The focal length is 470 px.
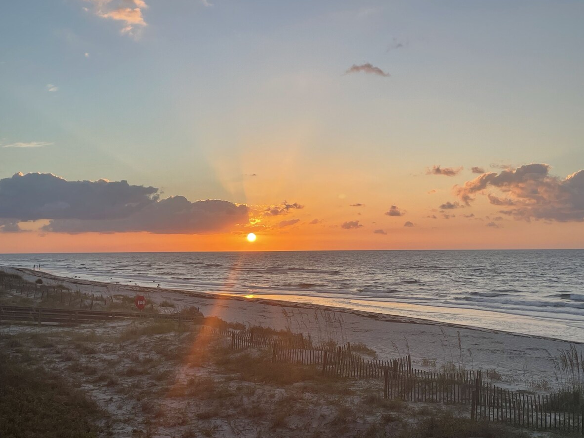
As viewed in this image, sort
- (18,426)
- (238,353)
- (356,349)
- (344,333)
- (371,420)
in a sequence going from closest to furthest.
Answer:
1. (18,426)
2. (371,420)
3. (238,353)
4. (356,349)
5. (344,333)

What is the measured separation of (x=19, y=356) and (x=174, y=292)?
44.8m

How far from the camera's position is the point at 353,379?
17.1 meters

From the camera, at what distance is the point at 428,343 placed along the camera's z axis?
28534 mm

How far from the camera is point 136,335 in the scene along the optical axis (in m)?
23.6

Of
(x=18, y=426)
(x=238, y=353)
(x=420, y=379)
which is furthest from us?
(x=238, y=353)

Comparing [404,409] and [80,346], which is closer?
[404,409]

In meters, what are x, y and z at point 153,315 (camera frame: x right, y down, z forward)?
(-9.07, 6.31, 30.49)

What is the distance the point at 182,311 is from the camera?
114ft

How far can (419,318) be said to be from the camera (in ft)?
131

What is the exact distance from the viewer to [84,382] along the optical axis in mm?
15735

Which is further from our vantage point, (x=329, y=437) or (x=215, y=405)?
(x=215, y=405)

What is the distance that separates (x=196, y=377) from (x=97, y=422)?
16.3 ft

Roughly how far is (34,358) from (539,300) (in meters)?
52.5

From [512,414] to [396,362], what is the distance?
368 cm

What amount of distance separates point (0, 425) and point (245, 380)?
7.96 meters

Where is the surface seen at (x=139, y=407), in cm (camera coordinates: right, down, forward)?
(-443, 546, 1354)

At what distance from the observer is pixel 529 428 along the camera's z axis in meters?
12.3

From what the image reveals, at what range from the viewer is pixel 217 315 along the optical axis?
40.0m

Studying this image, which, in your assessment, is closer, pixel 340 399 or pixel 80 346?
pixel 340 399

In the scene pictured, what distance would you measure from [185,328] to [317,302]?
30801 mm

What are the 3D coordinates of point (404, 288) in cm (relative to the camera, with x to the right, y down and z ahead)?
(1710, 1063, 7083)

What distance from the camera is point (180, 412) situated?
43.3 ft
